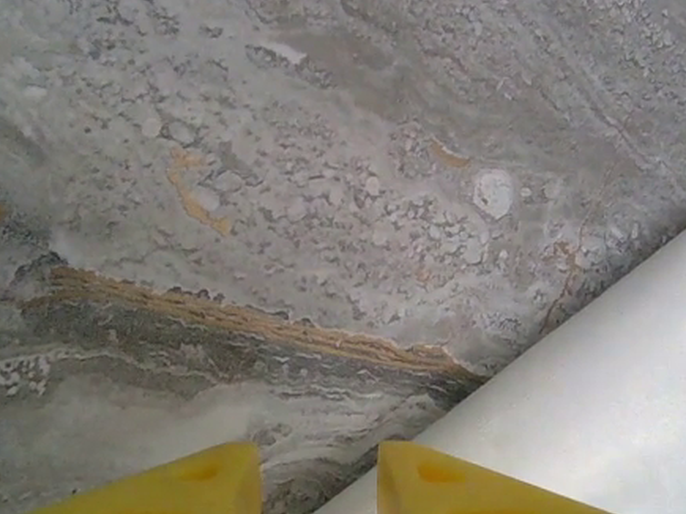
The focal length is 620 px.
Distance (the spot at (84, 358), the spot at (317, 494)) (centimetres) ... 5.0
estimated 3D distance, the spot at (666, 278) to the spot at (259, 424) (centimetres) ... 10.4
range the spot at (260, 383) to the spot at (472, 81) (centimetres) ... 7.2
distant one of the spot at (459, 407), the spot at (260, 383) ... spot at (459, 407)
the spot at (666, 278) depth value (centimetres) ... 15.2
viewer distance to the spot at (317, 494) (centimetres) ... 11.6
